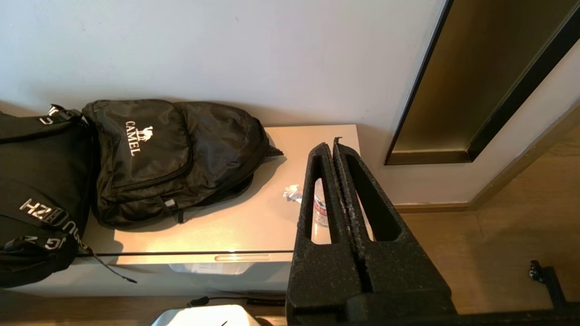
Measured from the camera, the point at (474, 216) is 1435 millimetres away.
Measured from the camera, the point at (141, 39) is 583 millimetres away.
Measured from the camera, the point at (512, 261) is 1324 millimetres away.
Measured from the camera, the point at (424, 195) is 1301 millimetres away.
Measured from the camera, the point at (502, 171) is 1103 millimetres away.
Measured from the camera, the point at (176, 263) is 639 millimetres away.
